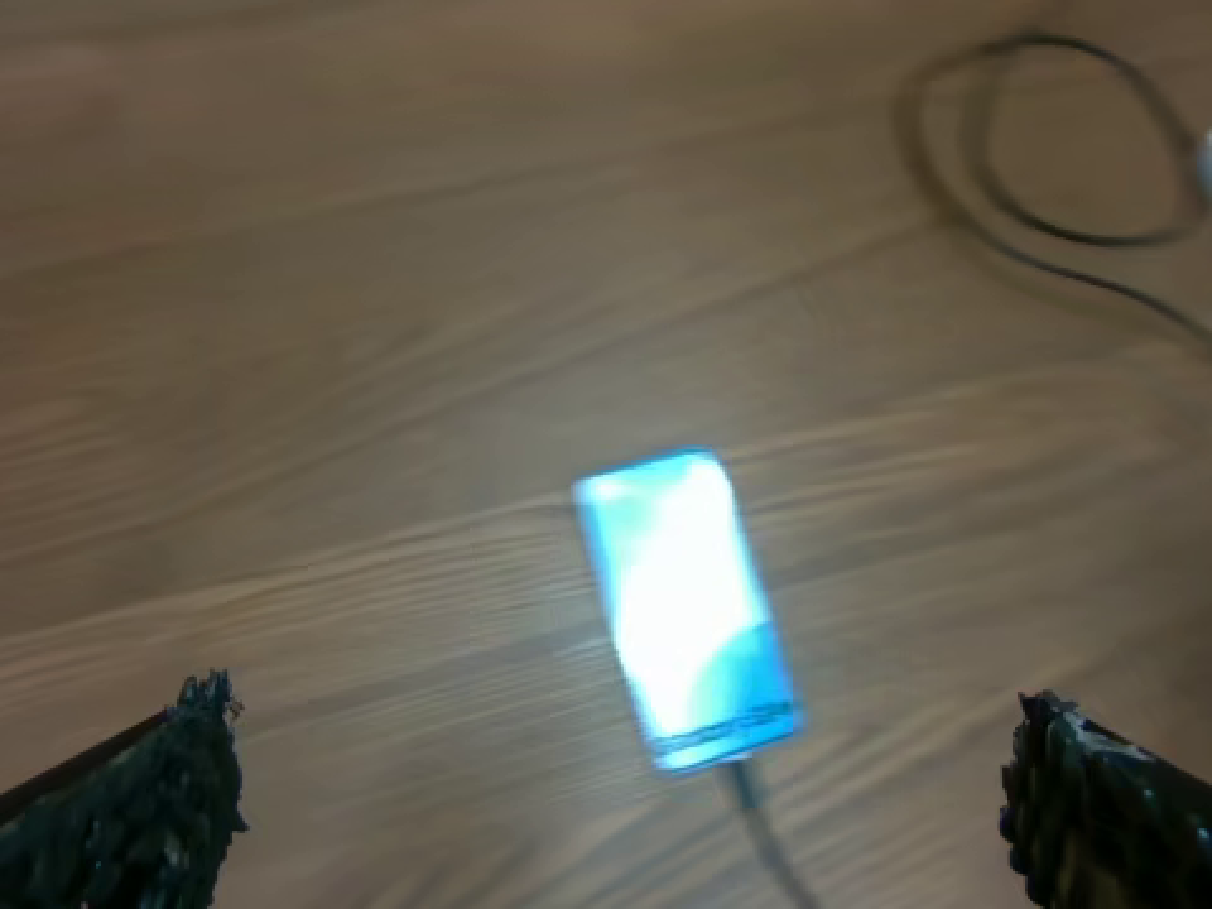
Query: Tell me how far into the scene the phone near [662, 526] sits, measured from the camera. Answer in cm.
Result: 44.2
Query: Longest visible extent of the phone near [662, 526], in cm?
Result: 15.9
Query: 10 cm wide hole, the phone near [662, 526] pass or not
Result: yes
